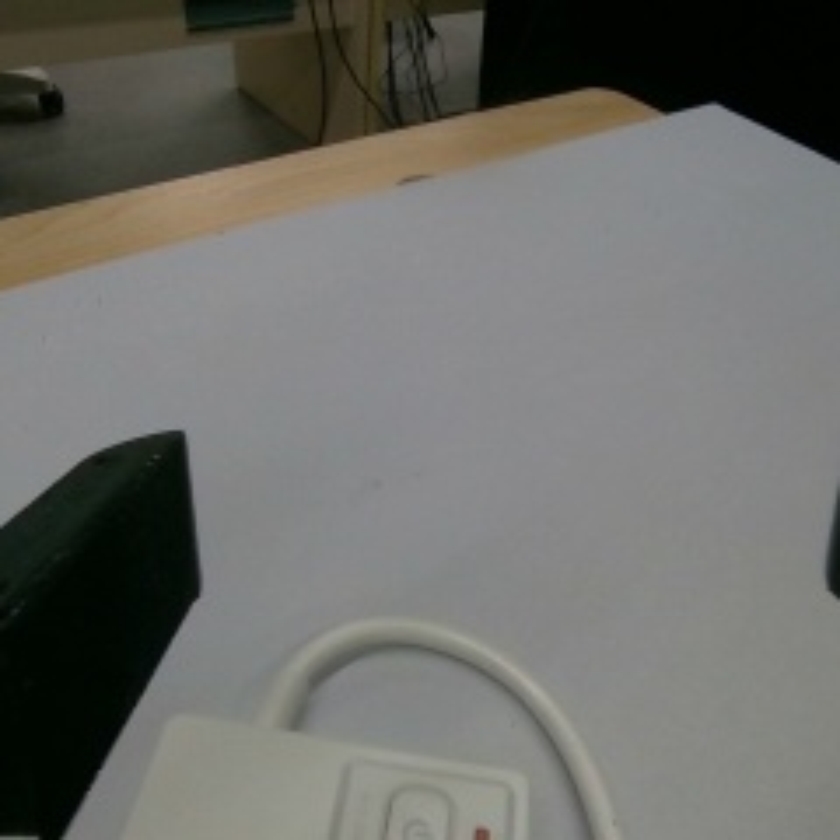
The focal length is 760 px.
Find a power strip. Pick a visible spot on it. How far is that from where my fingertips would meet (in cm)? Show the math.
Where the fingertips would meet: at (499, 470), depth ≈ 11.4 cm
Power strip: at (246, 782), depth ≈ 16.6 cm
Forward = object depth - fingertip depth = 16.6 - 11.4 = 5.2 cm
Right of the fingertips ≈ -5.1 cm
Down from the fingertips ≈ 7.2 cm
Straight-line distance = √(forward² + right² + down²) = √(5.2² + (-5.1)² + 7.2²) = 10.2 cm
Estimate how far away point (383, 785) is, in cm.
16.8
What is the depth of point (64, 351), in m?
0.296
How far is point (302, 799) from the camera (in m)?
0.164
